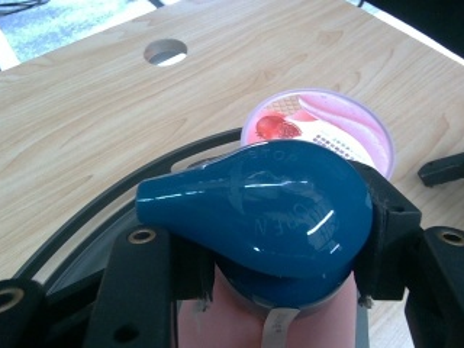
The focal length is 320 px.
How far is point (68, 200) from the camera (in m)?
0.255
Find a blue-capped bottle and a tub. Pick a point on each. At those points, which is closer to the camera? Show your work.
Blue-capped bottle: at (261, 208), depth ≈ 7.4 cm
Tub: at (319, 134), depth ≈ 20.2 cm
Compare the depths: 7.4 < 20.2
Answer: blue-capped bottle
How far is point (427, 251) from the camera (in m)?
0.069
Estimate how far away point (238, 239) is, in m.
0.074
